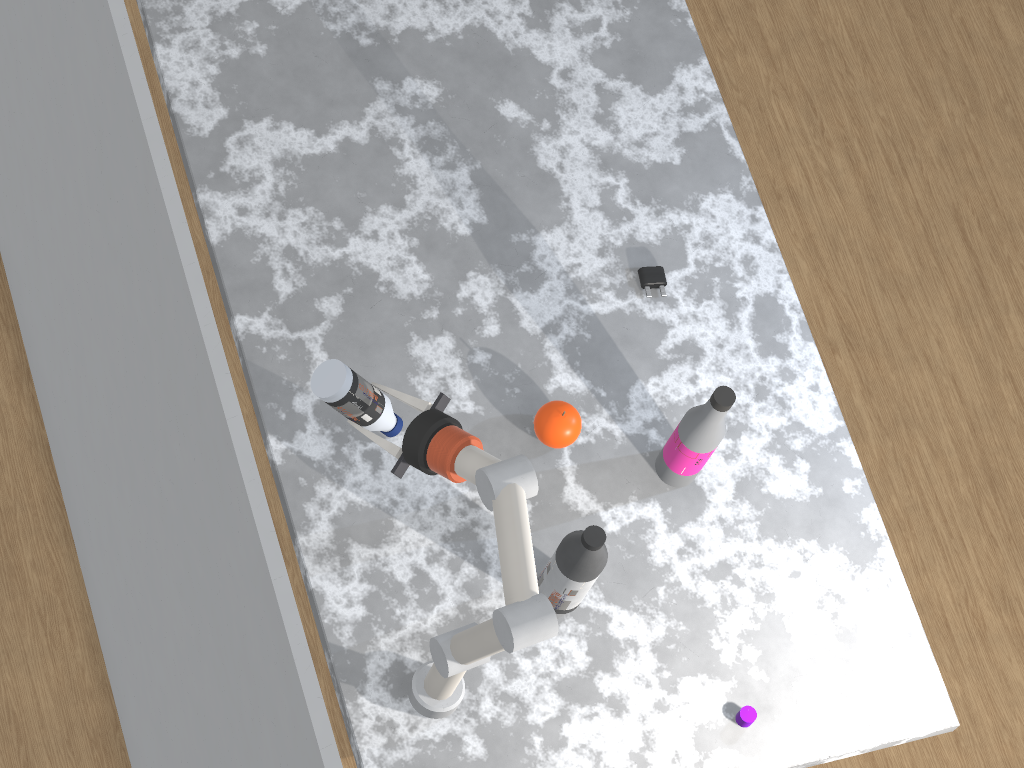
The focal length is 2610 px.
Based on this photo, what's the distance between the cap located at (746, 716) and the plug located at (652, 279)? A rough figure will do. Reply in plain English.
About 2 feet.

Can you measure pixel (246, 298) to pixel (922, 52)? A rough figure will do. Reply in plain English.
About 7 feet.

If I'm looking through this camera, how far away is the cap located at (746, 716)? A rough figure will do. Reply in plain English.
I'd estimate 11 feet.

